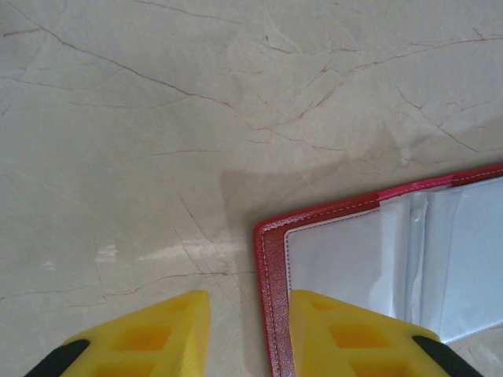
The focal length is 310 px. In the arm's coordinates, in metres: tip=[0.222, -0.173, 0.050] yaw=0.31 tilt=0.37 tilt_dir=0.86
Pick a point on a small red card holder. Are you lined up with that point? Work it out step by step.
Small red card holder: at (269, 232)
Spot straight below the gripper: (221, 255)
Error right in the picture ≈ 0.020 m
Error up in the picture ≈ 0.008 m
Picture right, in the arm's axes = (cos(yaw), sin(yaw)) = (cos(0.31), sin(0.31)) = (0.952, 0.305)
Picture up, in the arm's axes = (-sin(yaw), cos(yaw)) = (-0.305, 0.952)
Move = error right · picture right + error up · picture up = 0.020 · (0.952, 0.305) + 0.008 · (-0.305, 0.952) = (0.017, 0.014) m
Target = tip + move = (0.222, -0.173) + (0.017, 0.014) = (0.239, -0.159) m
Distance to move = √(0.017² + 0.014²) = 0.022 m
Lined up (within 0.02 m)? 0.022 ≥ 0.02, so no
